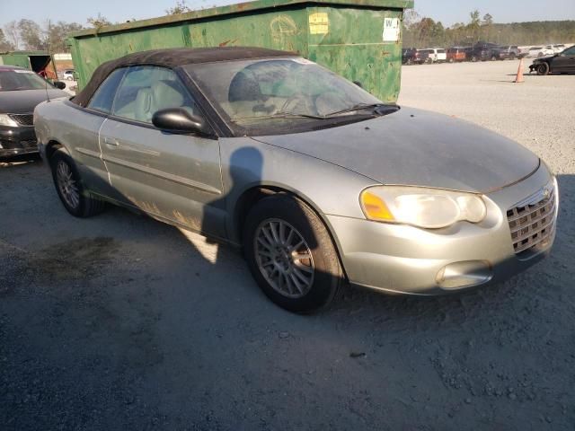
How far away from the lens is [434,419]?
2.01 metres

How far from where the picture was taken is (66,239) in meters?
4.16

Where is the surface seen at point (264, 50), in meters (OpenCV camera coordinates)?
(-0.20, -1.43, 3.86)

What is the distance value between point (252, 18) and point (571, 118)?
22.5 feet

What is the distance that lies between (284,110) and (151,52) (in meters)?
1.44

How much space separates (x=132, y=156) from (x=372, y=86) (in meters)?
4.53

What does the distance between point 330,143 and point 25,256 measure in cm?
286

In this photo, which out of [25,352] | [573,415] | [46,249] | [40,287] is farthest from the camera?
[46,249]

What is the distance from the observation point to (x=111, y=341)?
2.62m

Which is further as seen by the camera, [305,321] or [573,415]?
[305,321]

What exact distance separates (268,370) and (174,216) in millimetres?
1535

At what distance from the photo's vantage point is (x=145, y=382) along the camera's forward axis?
2.29m

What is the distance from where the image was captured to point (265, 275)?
2914 millimetres

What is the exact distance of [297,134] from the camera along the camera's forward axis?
2818 mm

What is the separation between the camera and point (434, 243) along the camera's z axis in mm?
2217

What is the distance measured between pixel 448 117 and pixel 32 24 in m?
95.1

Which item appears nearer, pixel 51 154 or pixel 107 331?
pixel 107 331

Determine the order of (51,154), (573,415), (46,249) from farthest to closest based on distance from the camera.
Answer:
1. (51,154)
2. (46,249)
3. (573,415)

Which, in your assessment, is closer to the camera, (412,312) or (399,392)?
(399,392)

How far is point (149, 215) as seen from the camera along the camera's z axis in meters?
3.71

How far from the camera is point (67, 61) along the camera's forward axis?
1997 inches

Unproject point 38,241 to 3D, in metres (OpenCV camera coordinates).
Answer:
(-2.31, 0.24, 4.14)

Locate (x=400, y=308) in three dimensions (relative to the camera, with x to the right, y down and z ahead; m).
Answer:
(0.72, 0.59, 2.83)
